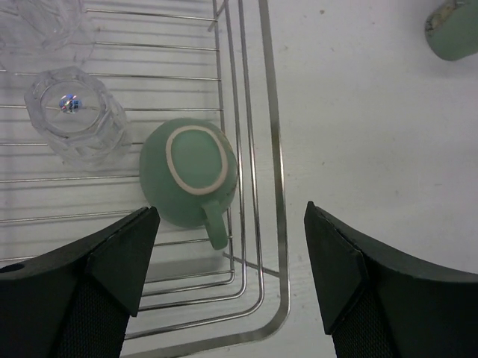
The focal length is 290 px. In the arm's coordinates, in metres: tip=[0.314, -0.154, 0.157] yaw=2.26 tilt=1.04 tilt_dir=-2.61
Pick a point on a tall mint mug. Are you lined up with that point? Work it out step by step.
Tall mint mug: at (188, 163)
Going straight down, the gripper lands at: (207, 230)
Error right in the image: about -0.016 m
Error up in the image: about 0.047 m
Image right, in the arm's axes = (cos(yaw), sin(yaw)) = (cos(2.26), sin(2.26)) = (-0.636, 0.772)
Image up, in the arm's axes = (-sin(yaw), cos(yaw)) = (-0.772, -0.636)
Move = error right * image right + error up * image up = -0.016 * (-0.636, 0.772) + 0.047 * (-0.772, -0.636) = (-0.026, -0.042) m
New position = tip + move = (0.314, -0.154) + (-0.026, -0.042) = (0.288, -0.196) m
Length of the move = sqrt((-0.026)^2 + (-0.042)^2) = 0.049 m
Lined up (within 0.02 m)? 0.049 >= 0.02, so no
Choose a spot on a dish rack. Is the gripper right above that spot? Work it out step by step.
Dish rack: at (175, 59)
Going straight down, the gripper lands at: (207, 230)
Error right in the image: about -0.028 m
Error up in the image: about 0.172 m
Image right, in the arm's axes = (cos(yaw), sin(yaw)) = (cos(2.26), sin(2.26)) = (-0.636, 0.772)
Image up, in the arm's axes = (-sin(yaw), cos(yaw)) = (-0.772, -0.636)
Move = error right * image right + error up * image up = -0.028 * (-0.636, 0.772) + 0.172 * (-0.772, -0.636) = (-0.115, -0.131) m
New position = tip + move = (0.314, -0.154) + (-0.115, -0.131) = (0.199, -0.285) m
Length of the move = sqrt((-0.115)^2 + (-0.131)^2) = 0.174 m
Lined up (within 0.02 m)? 0.174 >= 0.02, so no
